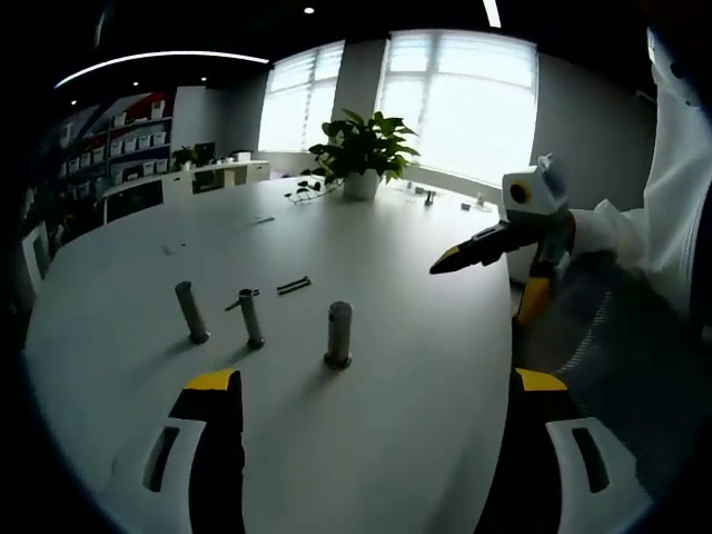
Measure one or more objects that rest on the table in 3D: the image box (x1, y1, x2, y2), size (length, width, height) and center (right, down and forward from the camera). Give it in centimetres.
metal cylindrical pin: [324, 301, 353, 369]; [2.1, 1.6, 6.6]; [-1.5, 6.4, 19.9] cm

